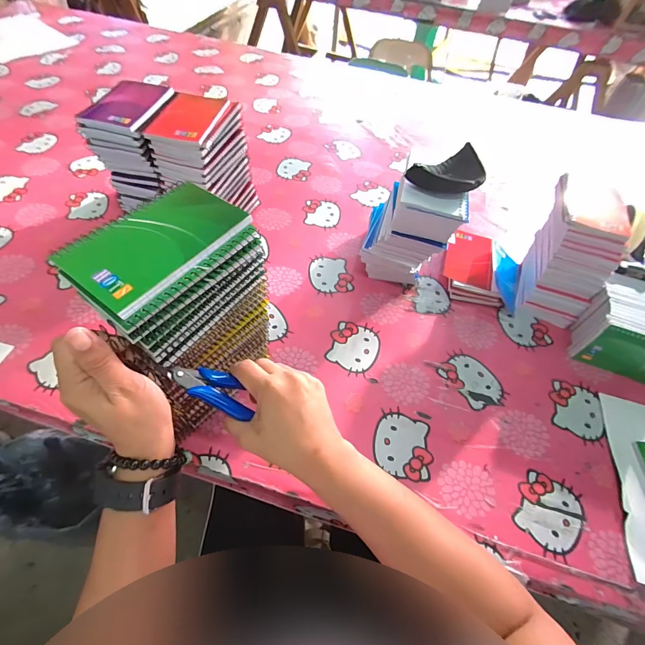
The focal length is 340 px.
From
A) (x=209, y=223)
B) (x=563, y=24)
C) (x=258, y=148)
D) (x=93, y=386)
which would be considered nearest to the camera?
(x=93, y=386)

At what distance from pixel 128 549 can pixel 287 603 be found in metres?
0.23

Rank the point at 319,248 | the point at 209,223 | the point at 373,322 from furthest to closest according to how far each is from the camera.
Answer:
the point at 319,248 → the point at 373,322 → the point at 209,223

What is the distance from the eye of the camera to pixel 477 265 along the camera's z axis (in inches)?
22.88

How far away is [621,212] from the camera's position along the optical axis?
468mm

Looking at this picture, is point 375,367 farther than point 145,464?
Yes

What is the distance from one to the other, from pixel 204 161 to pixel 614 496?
69.5 cm

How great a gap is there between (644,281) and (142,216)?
650 mm

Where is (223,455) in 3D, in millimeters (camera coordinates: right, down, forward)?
(-119, 161, 405)

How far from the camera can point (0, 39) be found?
981 millimetres

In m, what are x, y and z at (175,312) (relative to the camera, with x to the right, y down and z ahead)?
(-0.113, -0.008, 0.259)

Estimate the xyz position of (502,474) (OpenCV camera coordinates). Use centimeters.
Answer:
(22.1, 18.7, 41.4)

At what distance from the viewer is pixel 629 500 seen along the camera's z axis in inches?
15.96

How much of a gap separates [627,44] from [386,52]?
1.22m

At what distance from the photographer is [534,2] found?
1.68 metres

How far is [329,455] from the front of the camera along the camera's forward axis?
0.896 ft

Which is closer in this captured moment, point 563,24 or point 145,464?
point 145,464

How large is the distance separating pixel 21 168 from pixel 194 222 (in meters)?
0.66

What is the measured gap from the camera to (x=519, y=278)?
1.977 ft

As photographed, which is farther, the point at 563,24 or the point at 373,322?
the point at 563,24

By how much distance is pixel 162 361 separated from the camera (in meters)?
0.28

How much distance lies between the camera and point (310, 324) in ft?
1.71

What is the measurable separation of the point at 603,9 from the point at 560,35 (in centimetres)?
19.8
